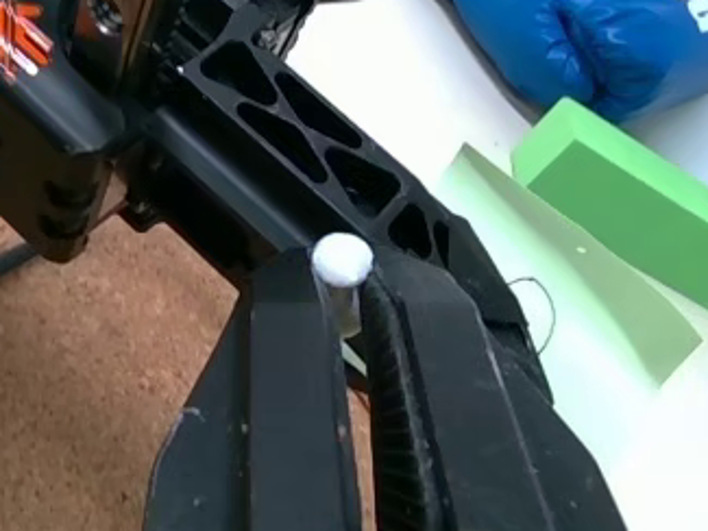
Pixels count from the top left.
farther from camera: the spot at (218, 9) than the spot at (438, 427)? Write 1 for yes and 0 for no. 1
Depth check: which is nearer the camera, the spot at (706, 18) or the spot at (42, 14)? The spot at (42, 14)
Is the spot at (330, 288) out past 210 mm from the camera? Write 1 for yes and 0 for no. 0
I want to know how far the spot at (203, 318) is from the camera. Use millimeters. 272 mm
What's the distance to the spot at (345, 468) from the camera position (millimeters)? 64 mm
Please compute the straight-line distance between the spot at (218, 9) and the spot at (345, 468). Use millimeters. 91 mm
